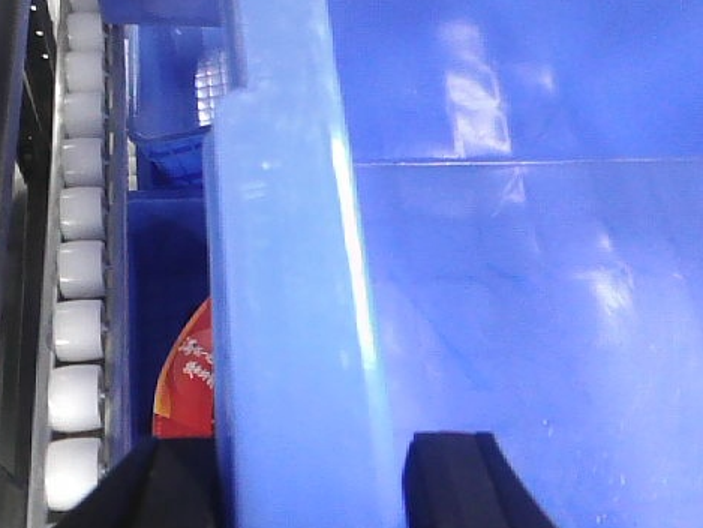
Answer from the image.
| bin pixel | [284, 284] |
